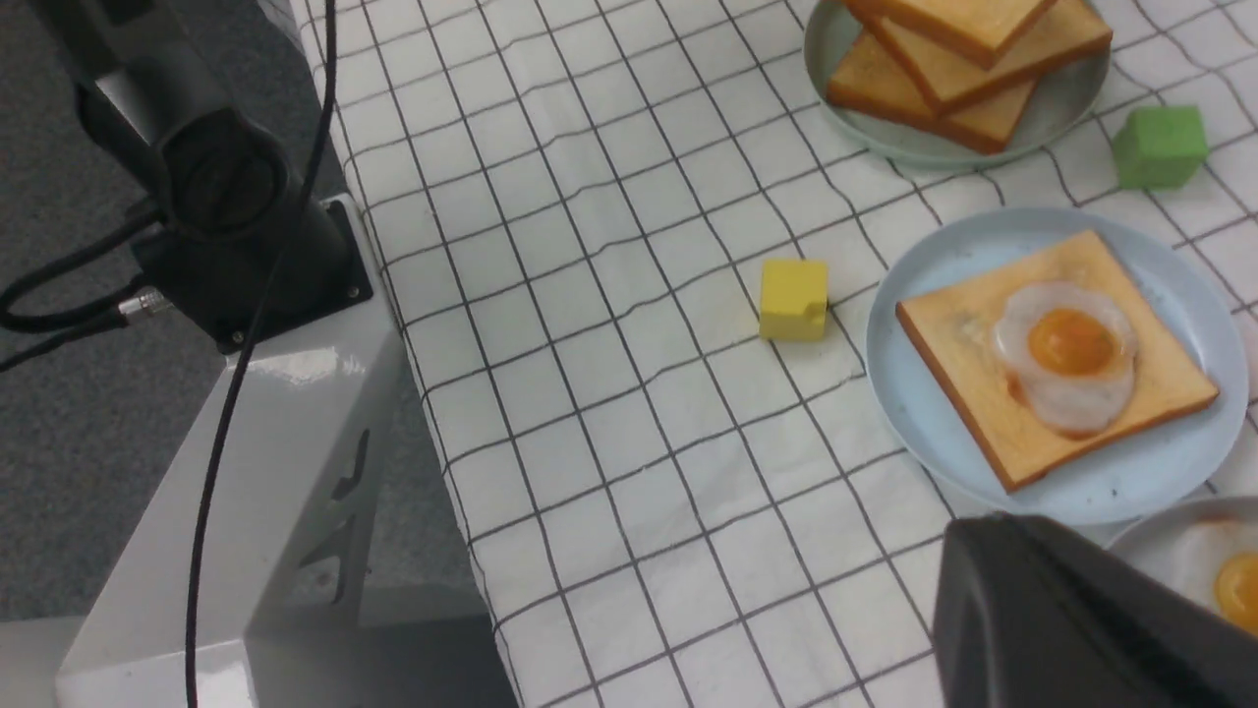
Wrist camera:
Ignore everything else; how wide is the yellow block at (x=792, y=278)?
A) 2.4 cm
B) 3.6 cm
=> B
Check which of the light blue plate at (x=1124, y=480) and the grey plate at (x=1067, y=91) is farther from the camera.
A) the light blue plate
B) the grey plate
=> B
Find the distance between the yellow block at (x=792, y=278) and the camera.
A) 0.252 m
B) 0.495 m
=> B
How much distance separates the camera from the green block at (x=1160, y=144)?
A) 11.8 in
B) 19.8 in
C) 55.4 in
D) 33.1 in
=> B
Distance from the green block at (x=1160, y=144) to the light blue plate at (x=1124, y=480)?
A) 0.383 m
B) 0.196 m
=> B
